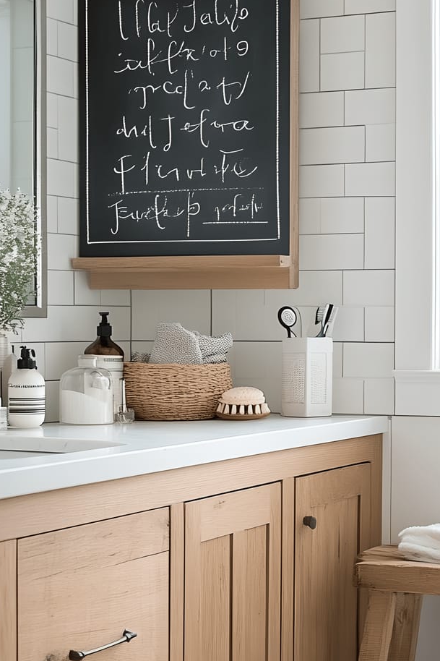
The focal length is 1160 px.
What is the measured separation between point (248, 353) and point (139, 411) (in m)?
0.42

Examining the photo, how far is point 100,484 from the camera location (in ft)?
6.41

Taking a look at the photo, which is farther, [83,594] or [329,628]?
[329,628]

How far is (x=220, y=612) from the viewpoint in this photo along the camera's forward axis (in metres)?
2.33

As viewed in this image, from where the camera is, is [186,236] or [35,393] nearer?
[35,393]

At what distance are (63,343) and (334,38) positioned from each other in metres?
1.10

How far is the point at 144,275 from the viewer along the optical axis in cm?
328

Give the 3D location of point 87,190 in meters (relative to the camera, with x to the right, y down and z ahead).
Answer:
(-0.36, -0.38, 3.23)

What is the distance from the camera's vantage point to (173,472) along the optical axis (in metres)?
2.17

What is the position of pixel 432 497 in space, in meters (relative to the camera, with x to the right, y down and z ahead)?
(0.56, 0.44, 3.05)

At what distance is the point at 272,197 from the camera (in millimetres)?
3107

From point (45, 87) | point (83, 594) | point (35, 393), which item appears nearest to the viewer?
point (83, 594)

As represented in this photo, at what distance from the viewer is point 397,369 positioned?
3077mm

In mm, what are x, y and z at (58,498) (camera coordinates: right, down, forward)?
(-256, 267, 1840)

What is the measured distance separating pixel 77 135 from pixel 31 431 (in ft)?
3.34

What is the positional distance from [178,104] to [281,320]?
66cm

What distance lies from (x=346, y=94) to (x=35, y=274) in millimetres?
964

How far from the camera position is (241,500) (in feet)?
7.92

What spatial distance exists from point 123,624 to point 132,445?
328mm

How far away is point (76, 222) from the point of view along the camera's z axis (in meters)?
3.24

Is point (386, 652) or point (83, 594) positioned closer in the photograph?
point (83, 594)

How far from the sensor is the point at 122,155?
3233 millimetres

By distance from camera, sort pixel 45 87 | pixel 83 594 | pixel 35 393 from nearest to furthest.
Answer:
pixel 83 594
pixel 35 393
pixel 45 87
